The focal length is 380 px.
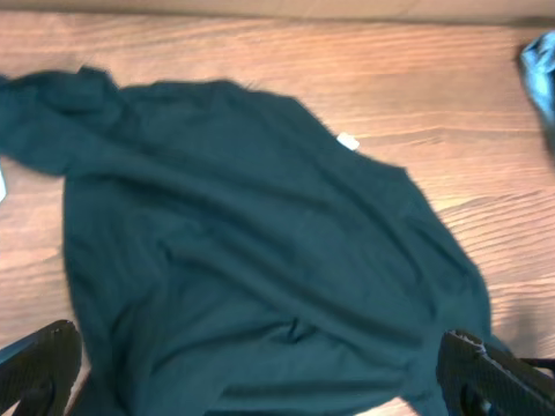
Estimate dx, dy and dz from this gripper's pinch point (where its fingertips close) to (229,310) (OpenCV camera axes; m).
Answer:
(-0.048, 0.078, 0.315)

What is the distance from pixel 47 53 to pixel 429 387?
1.922 ft

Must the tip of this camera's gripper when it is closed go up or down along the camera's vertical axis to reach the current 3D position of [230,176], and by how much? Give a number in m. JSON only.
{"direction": "up", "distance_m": 0.070}

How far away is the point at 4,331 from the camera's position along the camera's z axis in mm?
344

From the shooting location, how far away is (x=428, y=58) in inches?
21.16

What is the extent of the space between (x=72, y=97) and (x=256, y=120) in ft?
0.655

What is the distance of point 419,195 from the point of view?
0.501 m

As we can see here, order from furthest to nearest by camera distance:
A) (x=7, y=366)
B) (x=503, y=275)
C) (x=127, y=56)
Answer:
1. (x=503, y=275)
2. (x=127, y=56)
3. (x=7, y=366)

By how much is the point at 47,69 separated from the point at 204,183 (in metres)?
0.203

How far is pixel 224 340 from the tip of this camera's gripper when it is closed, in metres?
0.332

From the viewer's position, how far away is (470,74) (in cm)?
55.6

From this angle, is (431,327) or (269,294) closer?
(269,294)

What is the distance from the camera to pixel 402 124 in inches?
20.07

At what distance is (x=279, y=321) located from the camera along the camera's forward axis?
1.393 feet

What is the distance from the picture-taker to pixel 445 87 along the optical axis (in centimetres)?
54.0

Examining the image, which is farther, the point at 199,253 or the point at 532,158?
the point at 532,158

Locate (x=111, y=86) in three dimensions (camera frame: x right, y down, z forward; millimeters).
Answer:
(-181, -133, 401)

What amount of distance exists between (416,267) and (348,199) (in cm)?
12.6

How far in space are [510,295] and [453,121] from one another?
9.92 inches

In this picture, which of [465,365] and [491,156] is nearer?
[465,365]

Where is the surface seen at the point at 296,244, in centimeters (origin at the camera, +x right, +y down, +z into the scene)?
(2.2, 4.3, 44.2)

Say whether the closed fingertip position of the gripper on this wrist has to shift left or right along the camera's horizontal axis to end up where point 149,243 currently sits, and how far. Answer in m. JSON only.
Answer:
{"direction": "left", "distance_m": 0.131}

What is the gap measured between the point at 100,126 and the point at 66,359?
0.357m

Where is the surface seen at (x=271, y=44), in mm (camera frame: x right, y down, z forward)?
(-8, -204, 467)

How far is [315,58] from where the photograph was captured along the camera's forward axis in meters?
0.483

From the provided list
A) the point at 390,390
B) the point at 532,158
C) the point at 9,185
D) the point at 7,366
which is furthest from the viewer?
the point at 532,158

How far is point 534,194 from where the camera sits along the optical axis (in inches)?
22.11
